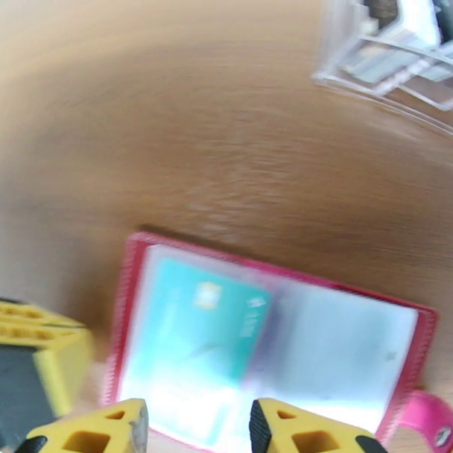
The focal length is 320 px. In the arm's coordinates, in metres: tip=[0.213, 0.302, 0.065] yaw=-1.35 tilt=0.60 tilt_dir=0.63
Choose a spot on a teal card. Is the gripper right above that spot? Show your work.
Teal card: pixel (202, 324)
Where the gripper would land: (246, 356)
Error right in the image ≈ -0.021 m
Error up in the image ≈ 0.015 m
Image right, in the arm's axes = (cos(yaw), sin(yaw)) = (cos(-1.35), sin(-1.35)) = (0.219, -0.976)
Image up, in the arm's axes = (-sin(yaw), cos(yaw)) = (0.976, 0.219)
Move = error right × image right + error up × image up = -0.021 × (0.219, -0.976) + 0.015 × (0.976, 0.219) = (0.010, 0.024) m
New position = tip + move = (0.213, 0.302) + (0.010, 0.024) = (0.223, 0.326) m
Distance to move = √(0.010² + 0.024²) = 0.026 m
Lined up (within 0.02 m)? 0.026 ≥ 0.02, so no
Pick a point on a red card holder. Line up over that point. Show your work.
Red card holder: pixel (416, 409)
Where the gripper would land: (246, 356)
Error right in the image ≈ 0.092 m
Error up in the image ≈ -0.034 m
Image right, in the arm's axes = (cos(yaw), sin(yaw)) = (cos(-1.35), sin(-1.35)) = (0.219, -0.976)
Image up, in the arm's axes = (-sin(yaw), cos(yaw)) = (0.976, 0.219)
Move = error right × image right + error up × image up = 0.092 × (0.219, -0.976) + (-0.034) × (0.976, 0.219) = (-0.013, -0.097) m
New position = tip + move = (0.213, 0.302) + (-0.013, -0.097) = (0.200, 0.205) m
Distance to move = √((-0.013)² + (-0.097)²) = 0.098 m
Lined up already (within 0.02 m)? 0.098 ≥ 0.02, so no
